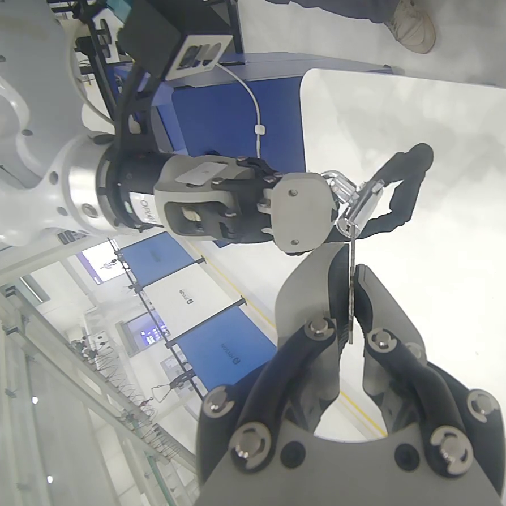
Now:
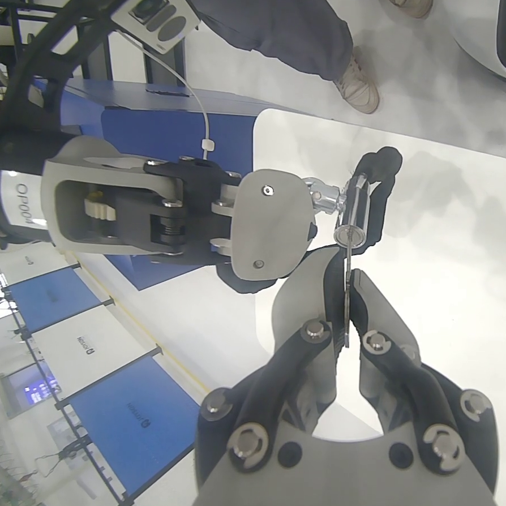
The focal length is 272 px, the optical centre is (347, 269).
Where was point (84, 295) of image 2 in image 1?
[180, 255]
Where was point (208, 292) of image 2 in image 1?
[279, 251]
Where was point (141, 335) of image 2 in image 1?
[228, 288]
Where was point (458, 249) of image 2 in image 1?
[501, 199]
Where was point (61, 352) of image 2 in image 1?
[167, 303]
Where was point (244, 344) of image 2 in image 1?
hidden
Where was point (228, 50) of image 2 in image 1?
[278, 6]
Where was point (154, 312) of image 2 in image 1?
[237, 269]
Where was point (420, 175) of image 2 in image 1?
[460, 123]
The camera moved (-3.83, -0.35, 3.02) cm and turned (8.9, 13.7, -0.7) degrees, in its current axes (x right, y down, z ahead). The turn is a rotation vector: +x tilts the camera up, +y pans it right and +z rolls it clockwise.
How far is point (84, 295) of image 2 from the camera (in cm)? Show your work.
In image 1: (180, 255)
Lens distortion: too large to triangulate
Depth ≈ 395.2 cm
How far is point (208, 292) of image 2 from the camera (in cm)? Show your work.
In image 1: (279, 251)
Lens distortion: small
Without the rotation = (279, 251) rotated by (-8.9, -13.7, 0.7) degrees = (204, 293)
Parallax in x = 204 - 208 = -4 px, too small to triangulate
Depth ≈ 222.8 cm
